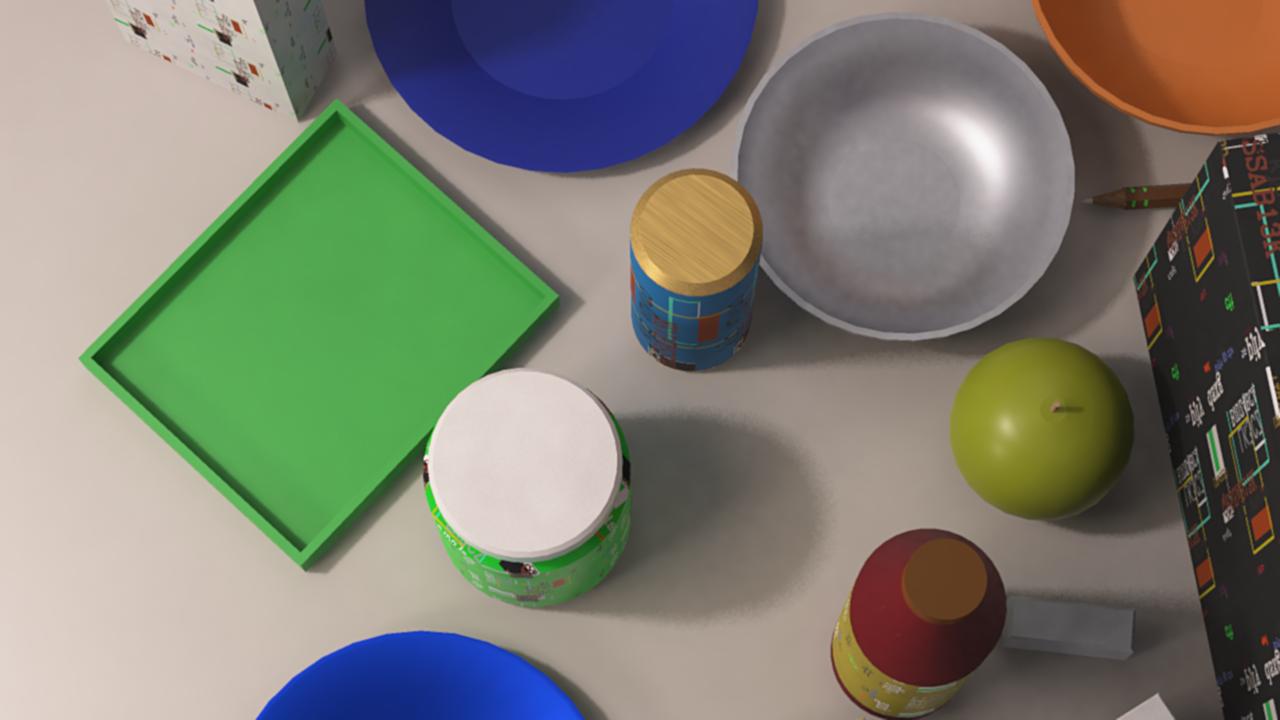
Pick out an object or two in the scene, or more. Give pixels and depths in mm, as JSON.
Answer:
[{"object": "bowl", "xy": [904, 176], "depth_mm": 1244}, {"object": "tray", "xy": [319, 333], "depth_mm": 1228}]

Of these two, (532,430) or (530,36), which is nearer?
(532,430)

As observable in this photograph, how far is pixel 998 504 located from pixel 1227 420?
113 millimetres

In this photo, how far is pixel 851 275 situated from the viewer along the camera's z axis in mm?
1232

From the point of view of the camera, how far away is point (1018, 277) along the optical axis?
3.966 feet

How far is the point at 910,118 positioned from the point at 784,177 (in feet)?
0.212

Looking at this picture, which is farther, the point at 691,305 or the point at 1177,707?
the point at 1177,707

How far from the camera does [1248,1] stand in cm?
126.4

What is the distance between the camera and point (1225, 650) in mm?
1167

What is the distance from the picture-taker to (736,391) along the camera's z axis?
122.4 cm

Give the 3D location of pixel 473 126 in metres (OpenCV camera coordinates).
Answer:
(-0.074, -0.104, 1.239)

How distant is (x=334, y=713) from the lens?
117.9 cm

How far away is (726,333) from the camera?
117.3 cm

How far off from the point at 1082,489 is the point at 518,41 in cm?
32.7

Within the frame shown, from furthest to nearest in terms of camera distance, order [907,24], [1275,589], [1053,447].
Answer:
[907,24] > [1053,447] > [1275,589]

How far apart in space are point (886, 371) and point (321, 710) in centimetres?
28.7

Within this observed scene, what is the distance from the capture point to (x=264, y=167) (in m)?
1.250

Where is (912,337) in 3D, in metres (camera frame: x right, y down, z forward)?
(0.116, -0.010, 1.185)
